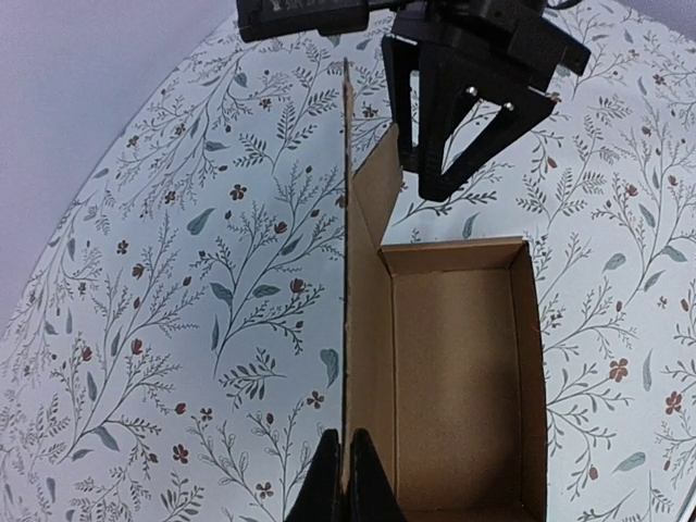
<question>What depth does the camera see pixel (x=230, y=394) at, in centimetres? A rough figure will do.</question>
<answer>approx. 27 centimeters</answer>
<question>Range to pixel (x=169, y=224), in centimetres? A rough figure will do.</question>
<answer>approx. 33 centimeters</answer>
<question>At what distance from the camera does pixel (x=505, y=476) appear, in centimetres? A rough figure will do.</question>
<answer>approx. 20 centimeters</answer>
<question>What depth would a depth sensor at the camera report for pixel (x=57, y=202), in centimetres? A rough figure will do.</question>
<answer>approx. 37 centimeters</answer>
